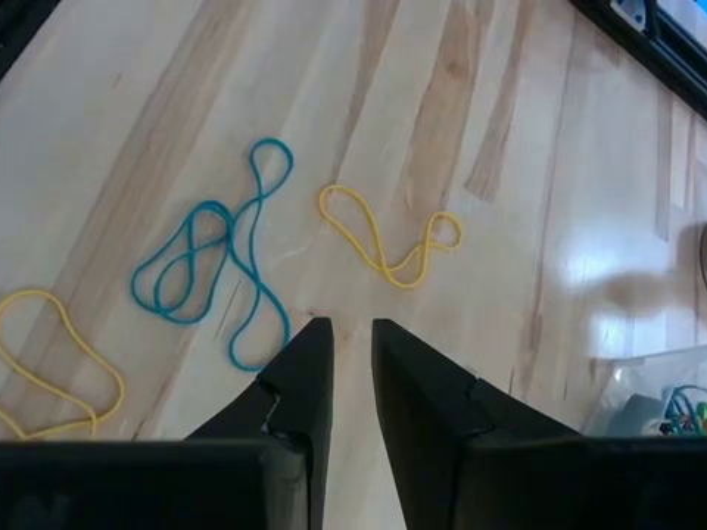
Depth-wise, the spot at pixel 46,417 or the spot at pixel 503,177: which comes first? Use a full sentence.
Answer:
Out of the spot at pixel 46,417 and the spot at pixel 503,177, closest to the camera is the spot at pixel 46,417.
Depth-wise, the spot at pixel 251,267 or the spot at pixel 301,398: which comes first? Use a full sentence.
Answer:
Out of the spot at pixel 251,267 and the spot at pixel 301,398, closest to the camera is the spot at pixel 301,398.
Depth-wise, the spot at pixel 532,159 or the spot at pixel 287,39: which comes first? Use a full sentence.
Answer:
Out of the spot at pixel 532,159 and the spot at pixel 287,39, closest to the camera is the spot at pixel 287,39.
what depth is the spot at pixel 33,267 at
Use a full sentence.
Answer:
The depth of the spot at pixel 33,267 is 0.217 meters.
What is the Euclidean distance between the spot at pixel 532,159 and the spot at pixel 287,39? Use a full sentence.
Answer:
A straight line from the spot at pixel 532,159 to the spot at pixel 287,39 would be 0.230 meters long.
